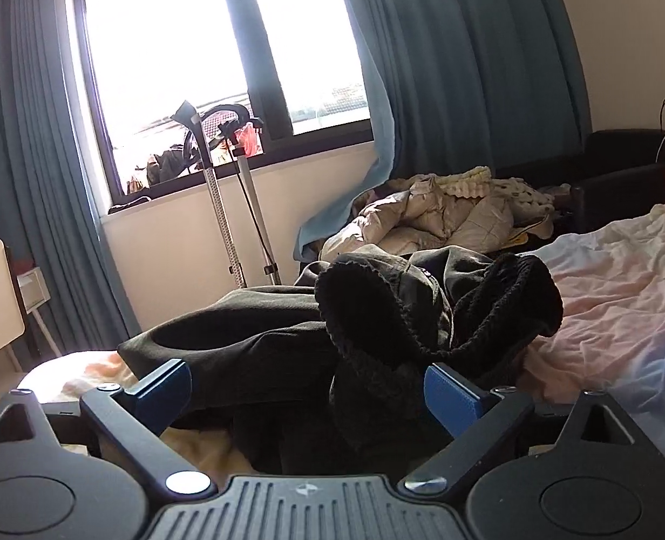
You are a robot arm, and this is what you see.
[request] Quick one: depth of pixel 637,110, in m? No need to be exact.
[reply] 1.3
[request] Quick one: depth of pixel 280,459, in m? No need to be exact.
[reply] 0.3
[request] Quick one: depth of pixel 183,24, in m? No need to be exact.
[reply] 1.5
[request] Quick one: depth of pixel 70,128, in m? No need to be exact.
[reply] 1.4
